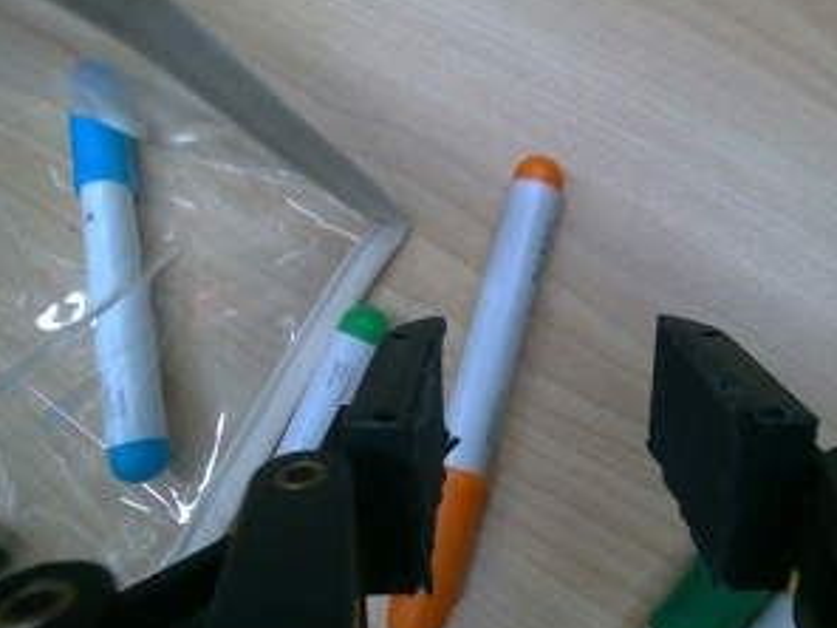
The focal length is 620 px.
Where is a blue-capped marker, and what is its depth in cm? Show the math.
Pixel: (103, 179)
Edges: (88, 300), (147, 293)
Size in pixels = sqrt((147 - 88)^2 + (300 - 293)^2) = 59 px
Real size ≈ 1.6 cm
Distance = focal length * real size / size in pixels = 620 * 1.6 / 59 = 16.8 cm
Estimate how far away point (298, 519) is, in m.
0.062
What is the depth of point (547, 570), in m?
0.164
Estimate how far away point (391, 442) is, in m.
0.072
